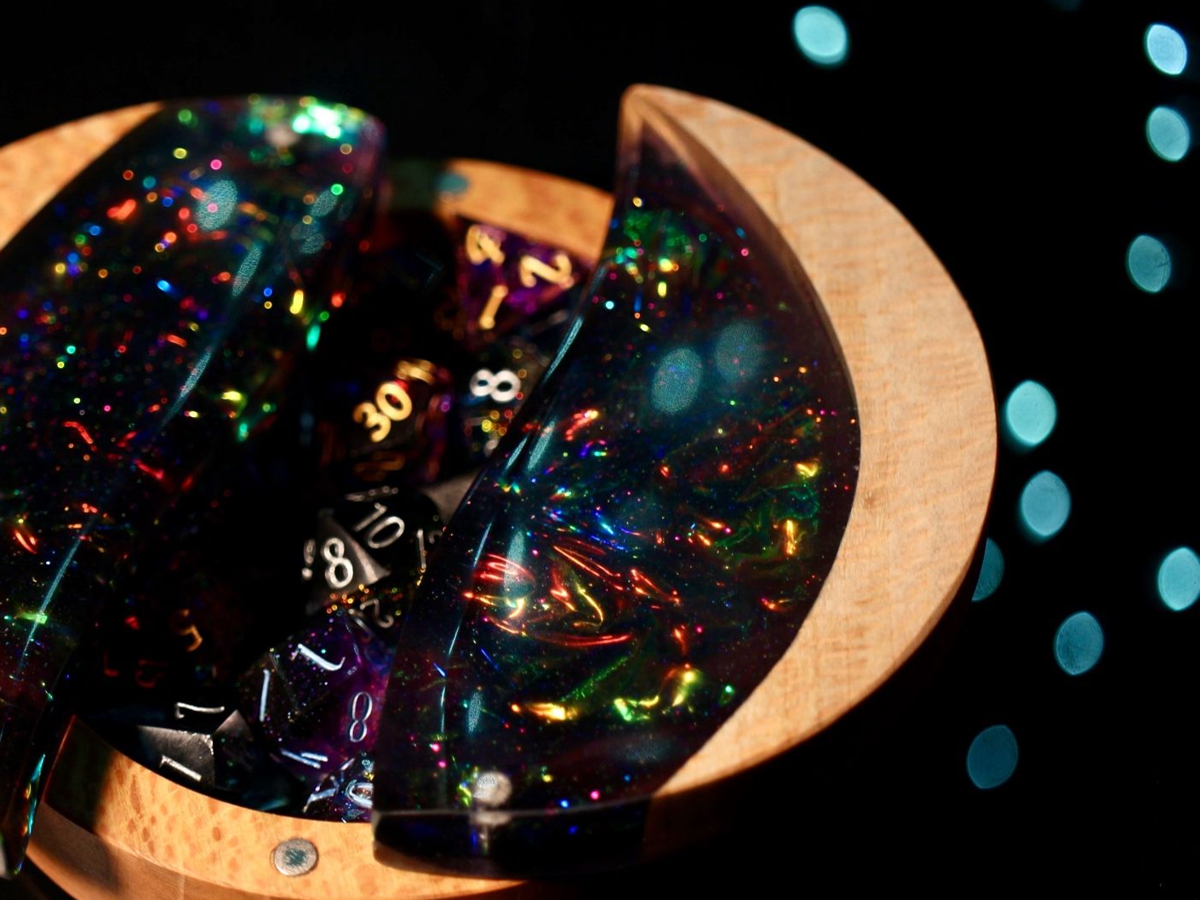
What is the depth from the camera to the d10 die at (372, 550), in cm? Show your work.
Edges: (302, 566), (443, 520)
Actual size across the view ≈ 2.3 cm
Size in pixels = √((443 − 302)² + (566 − 520)²) = 148 px
Focal length ≈ 3980 px
Depth = focal length × actual size / size in pixels = 3980 × 2.3 / 148 = 61.9 cm
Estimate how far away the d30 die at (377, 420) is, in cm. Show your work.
Edges: (317, 425), (448, 425)
Actual size across the view ≈ 2.1 cm
Size in pixels = 448 − 317 = 131 px
Depth = focal length × actual size / size in pixels = 3980 × 2.1 / 131 = 63.8 cm
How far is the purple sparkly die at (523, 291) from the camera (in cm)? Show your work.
Edges: (456, 268), (591, 268)
Actual size across the view ≈ 2.2 cm
Size in pixels = 591 − 456 = 135 px
Depth = focal length × actual size / size in pixels = 3980 × 2.2 / 135 = 64.9 cm
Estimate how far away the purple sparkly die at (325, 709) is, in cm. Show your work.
Edges: (259, 739), (391, 644)
Actual size across the view ≈ 2.4 cm
Size in pixels = √((391 − 259)² + (739 − 644)²) = 163 px
Depth = focal length × actual size / size in pixels = 3980 × 2.4 / 163 = 58.6 cm
